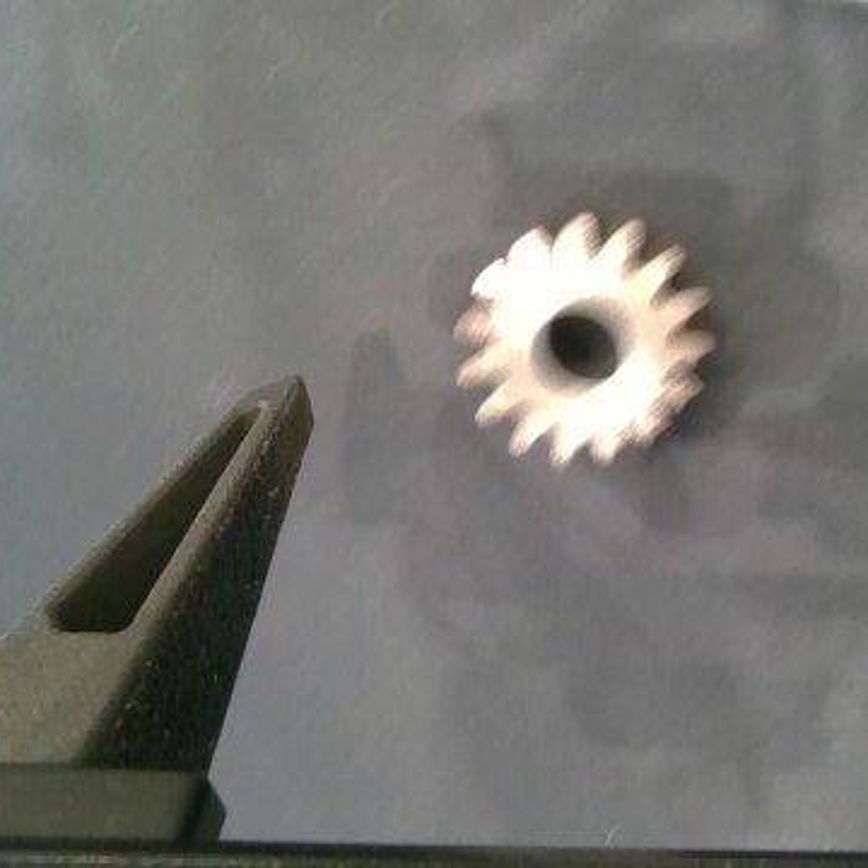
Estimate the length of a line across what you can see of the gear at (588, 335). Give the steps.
Actual size ≈ 4.1 cm
Opposite edges: (510, 414), (675, 249)
Apparent size = √((675 - 510)² + (414 - 249)²) = 233 px
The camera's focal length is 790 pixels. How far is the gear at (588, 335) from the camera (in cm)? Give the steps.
Distance from the camera = focal length × actual size / apparent size = 790 × 4.1 / 233 = 13.9 cm
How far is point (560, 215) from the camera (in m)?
0.151
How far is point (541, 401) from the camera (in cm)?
14.1
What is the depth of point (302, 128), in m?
0.147
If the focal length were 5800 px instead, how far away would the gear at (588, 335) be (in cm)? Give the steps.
Distance from the camera = focal length × actual size / apparent size = 5800 × 4.1 / 233 = 102.1 cm
